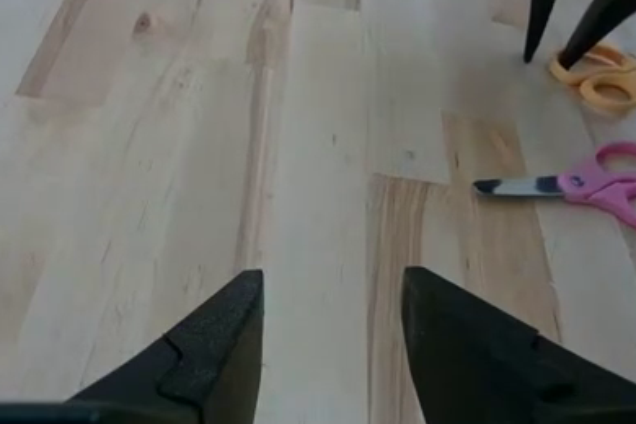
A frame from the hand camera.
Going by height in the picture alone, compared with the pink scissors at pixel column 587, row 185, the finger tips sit lower.
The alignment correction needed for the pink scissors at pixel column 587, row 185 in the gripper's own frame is 14.0 centimeters to the right and 2.9 centimeters down.
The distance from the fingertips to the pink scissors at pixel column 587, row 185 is 21.0 centimeters.
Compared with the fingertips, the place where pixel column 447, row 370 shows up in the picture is lower.
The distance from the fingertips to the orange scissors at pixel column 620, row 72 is 30.4 centimeters.
